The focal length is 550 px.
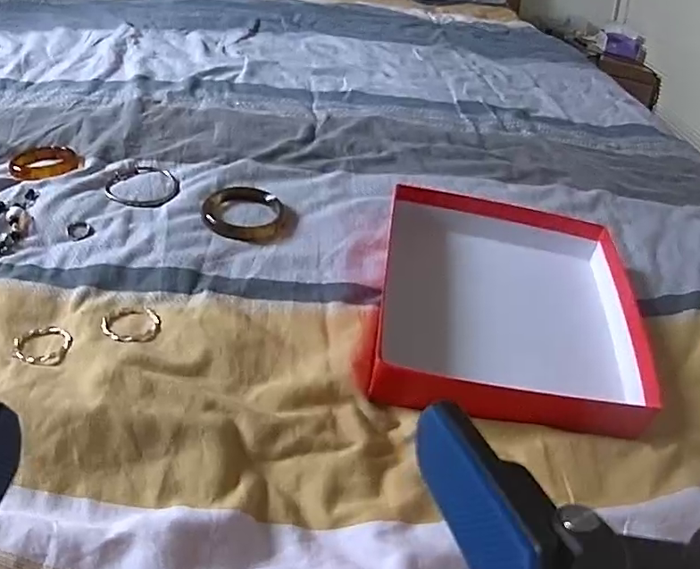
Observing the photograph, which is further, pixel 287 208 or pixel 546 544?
pixel 287 208

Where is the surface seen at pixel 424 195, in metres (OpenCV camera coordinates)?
(0.066, -0.075, 0.469)

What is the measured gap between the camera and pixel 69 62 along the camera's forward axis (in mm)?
762

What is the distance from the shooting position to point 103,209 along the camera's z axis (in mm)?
448

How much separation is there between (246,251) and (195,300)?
7.3cm

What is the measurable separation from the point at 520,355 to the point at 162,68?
0.665 m

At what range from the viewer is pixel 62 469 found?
251mm

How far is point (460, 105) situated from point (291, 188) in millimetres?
376

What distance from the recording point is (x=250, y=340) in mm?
355

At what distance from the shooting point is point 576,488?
0.300m

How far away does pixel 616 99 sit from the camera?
0.948 metres

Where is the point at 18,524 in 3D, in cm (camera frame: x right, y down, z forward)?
(-15.6, 12.4, 21.7)

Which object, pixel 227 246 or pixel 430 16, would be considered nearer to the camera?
pixel 227 246

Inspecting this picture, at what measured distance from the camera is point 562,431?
1.087 feet

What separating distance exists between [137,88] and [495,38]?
2.949ft

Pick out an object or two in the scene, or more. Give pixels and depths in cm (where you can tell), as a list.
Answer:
- amber bangle (45, 162)
- empty red box (508, 300): 43.6 cm
- dark brown bangle (245, 215)
- small ring (79, 230)
- silver bracelet (142, 184)

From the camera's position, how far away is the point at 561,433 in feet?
1.082

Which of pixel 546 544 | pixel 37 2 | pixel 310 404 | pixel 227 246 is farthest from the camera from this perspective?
pixel 37 2
